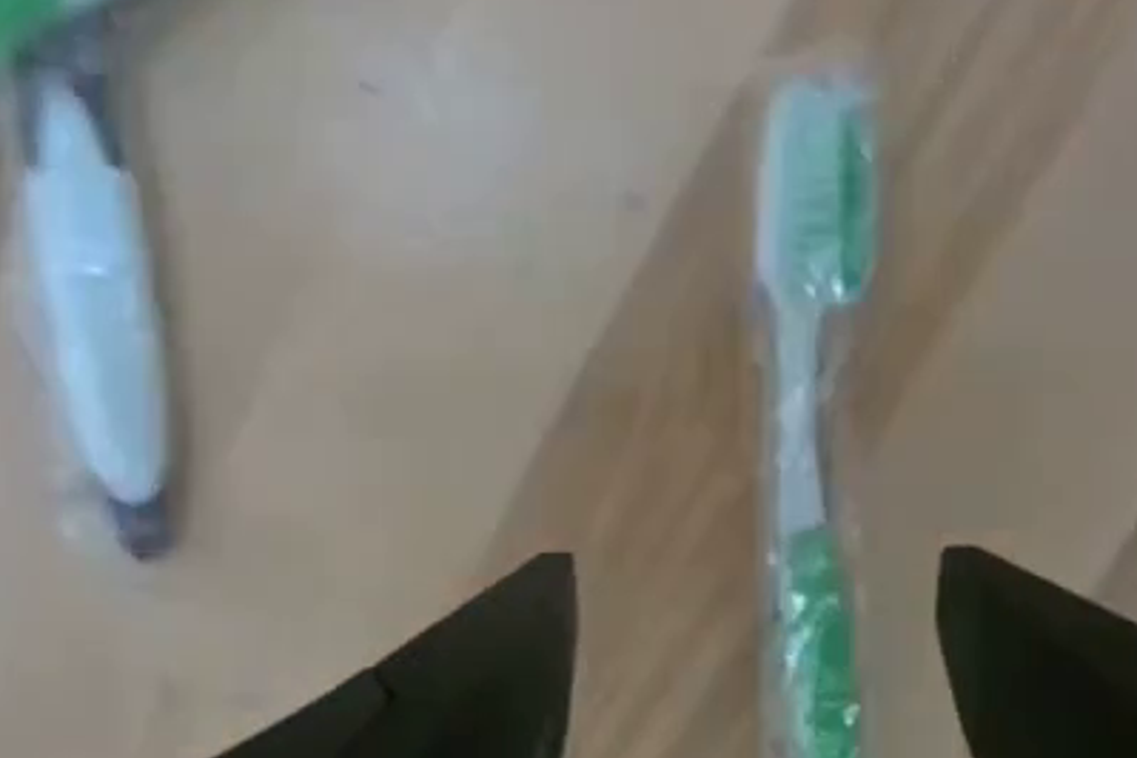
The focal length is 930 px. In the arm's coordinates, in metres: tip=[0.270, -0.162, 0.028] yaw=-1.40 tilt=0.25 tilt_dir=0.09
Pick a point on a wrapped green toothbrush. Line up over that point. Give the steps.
Wrapped green toothbrush: at (807, 463)
Spot straight below the gripper: (743, 511)
Gap right in the picture ~ 0.010 m
Gap up in the picture ~ 0.008 m
Picture right, in the arm's axes = (cos(yaw), sin(yaw)) = (cos(-1.40), sin(-1.40)) = (0.170, -0.985)
Picture up, in the arm's axes = (-sin(yaw), cos(yaw)) = (0.985, 0.170)
Move = gap right * picture right + gap up * picture up = 0.010 * (0.170, -0.985) + 0.008 * (0.985, 0.170) = (0.010, -0.008) m
Target = tip + move = (0.270, -0.162) + (0.010, -0.008) = (0.280, -0.170) m
Distance to move = sqrt(0.010**2 + (-0.008)**2) = 0.013 m
Lined up before moving (within 0.02 m)? 0.013 < 0.02, so yes
